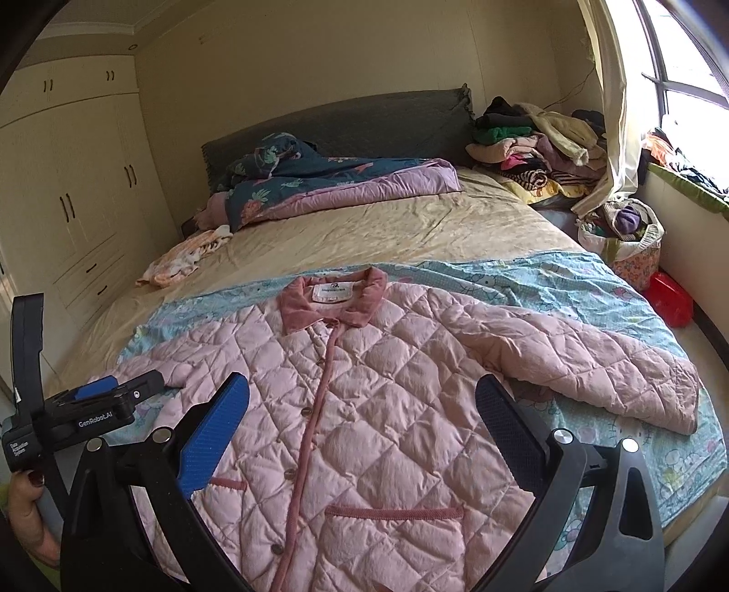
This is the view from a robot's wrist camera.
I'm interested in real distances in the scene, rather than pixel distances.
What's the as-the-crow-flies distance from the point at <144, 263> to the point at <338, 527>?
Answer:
108.9 inches
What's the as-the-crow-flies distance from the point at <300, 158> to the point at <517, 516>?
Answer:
69.3 inches
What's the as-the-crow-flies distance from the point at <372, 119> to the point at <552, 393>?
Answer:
79.7 inches
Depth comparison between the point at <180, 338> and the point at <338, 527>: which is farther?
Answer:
the point at <180, 338>
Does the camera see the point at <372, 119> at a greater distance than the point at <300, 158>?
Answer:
yep
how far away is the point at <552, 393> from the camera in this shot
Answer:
11.7 inches
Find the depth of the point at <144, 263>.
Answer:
79.6 inches
